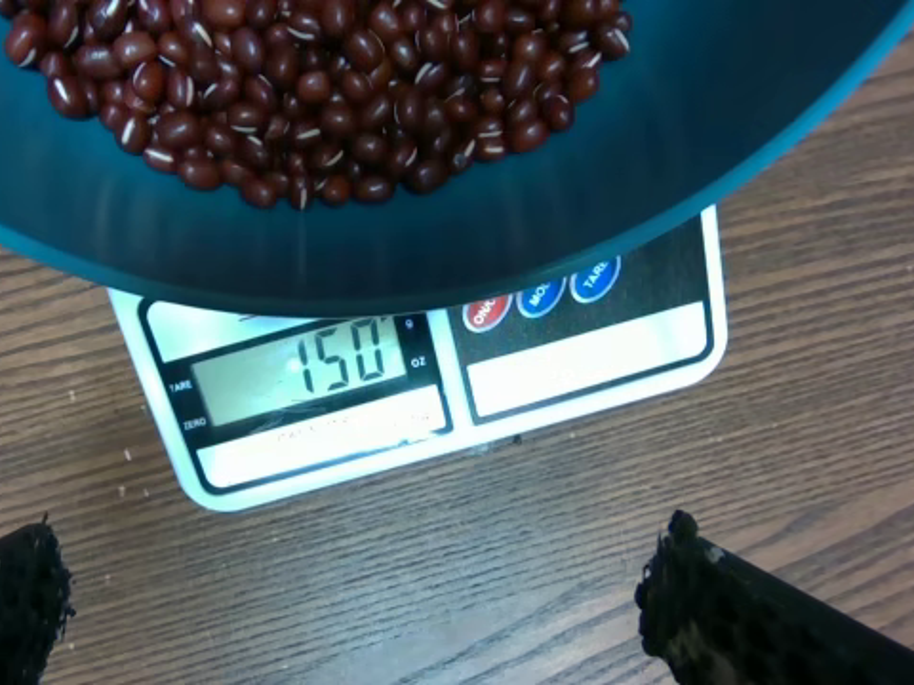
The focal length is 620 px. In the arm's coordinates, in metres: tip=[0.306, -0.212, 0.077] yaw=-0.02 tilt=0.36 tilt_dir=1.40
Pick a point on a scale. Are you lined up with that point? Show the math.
Scale: pixel (301, 402)
Going straight down, the gripper lands at: (350, 445)
Error right in the image ≈ -0.012 m
Error up in the image ≈ 0.012 m
Image right, in the arm's axes = (cos(yaw), sin(yaw)) = (cos(-0.02), sin(-0.02)) = (1.000, -0.020)
Image up, in the arm's axes = (-sin(yaw), cos(yaw)) = (0.020, 1.000)
Move = error right × image right + error up × image up = -0.012 × (1.000, -0.020) + 0.012 × (0.020, 1.000) = (-0.012, 0.012) m
Goal = tip + move = (0.306, -0.212) + (-0.012, 0.012) = (0.294, -0.200) m
Length of the move = √((-0.012)² + 0.012²) = 0.017 m
Lined up (within 0.02 m)? 0.017 < 0.02, so yes
